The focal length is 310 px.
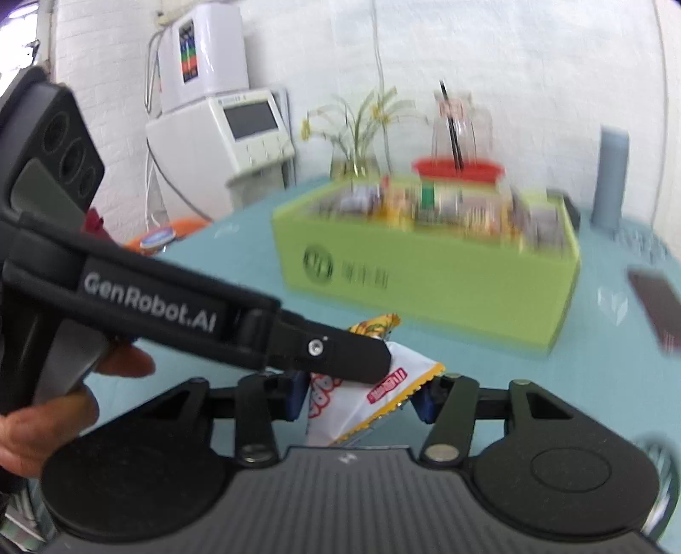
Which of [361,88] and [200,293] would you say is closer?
[200,293]

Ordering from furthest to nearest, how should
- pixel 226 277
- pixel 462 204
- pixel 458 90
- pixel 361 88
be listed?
pixel 361 88 → pixel 458 90 → pixel 226 277 → pixel 462 204

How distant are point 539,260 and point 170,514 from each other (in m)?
0.233

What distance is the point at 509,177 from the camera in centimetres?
61.3

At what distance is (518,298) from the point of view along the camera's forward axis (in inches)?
8.59

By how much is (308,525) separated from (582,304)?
13.85 inches

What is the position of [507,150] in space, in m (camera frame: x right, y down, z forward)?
(0.341, -0.289, 0.585)

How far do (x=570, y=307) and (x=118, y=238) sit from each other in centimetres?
123.4

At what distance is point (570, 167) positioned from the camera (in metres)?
0.524

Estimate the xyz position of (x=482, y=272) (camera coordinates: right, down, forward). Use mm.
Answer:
(99, -8, 225)

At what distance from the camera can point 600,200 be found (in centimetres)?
41.9

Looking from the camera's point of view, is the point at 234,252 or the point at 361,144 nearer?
the point at 234,252

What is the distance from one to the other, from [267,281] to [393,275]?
0.570 ft

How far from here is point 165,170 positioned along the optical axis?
0.847 m

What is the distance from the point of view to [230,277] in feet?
1.308

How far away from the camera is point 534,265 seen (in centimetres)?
19.8

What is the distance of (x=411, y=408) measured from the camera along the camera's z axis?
0.207 metres
